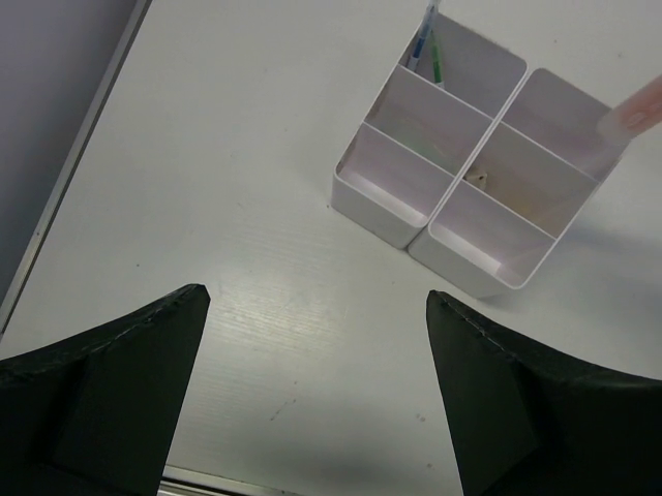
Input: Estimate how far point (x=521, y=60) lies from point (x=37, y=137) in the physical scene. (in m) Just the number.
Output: 0.463
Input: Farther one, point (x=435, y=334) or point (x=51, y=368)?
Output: point (x=435, y=334)
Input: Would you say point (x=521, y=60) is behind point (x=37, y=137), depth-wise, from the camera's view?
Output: No
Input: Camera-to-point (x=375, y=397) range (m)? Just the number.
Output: 0.371
